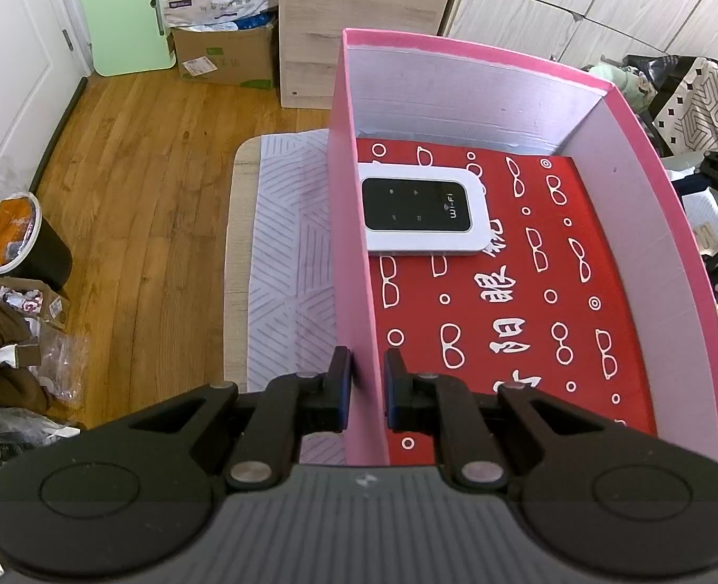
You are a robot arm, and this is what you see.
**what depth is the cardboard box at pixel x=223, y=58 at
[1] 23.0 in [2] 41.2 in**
2

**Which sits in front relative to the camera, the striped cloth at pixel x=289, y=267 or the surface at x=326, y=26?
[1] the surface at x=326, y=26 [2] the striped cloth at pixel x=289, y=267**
2

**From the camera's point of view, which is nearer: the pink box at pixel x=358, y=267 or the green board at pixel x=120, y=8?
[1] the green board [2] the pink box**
2

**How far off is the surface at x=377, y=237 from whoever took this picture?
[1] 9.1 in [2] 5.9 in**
1

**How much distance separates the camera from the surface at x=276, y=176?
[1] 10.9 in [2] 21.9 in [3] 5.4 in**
1

